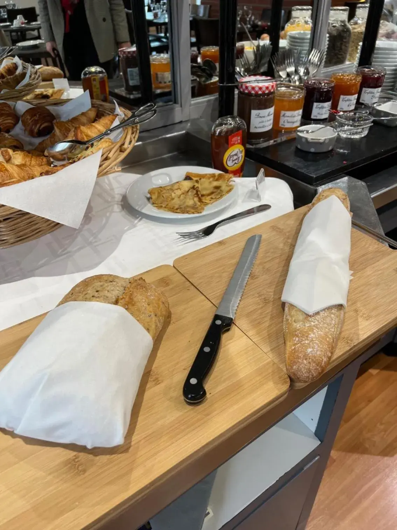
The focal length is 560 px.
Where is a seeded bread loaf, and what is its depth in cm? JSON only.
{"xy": [312, 327], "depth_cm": 86.1}
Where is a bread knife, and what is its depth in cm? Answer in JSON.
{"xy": [220, 323], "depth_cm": 89.3}
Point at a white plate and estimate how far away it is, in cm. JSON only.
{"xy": [164, 179], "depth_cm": 133.6}
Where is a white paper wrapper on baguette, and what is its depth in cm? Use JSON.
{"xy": [320, 258], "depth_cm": 95.4}
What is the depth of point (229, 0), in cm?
137.0
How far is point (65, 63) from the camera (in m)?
1.616
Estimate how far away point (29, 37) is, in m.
1.628
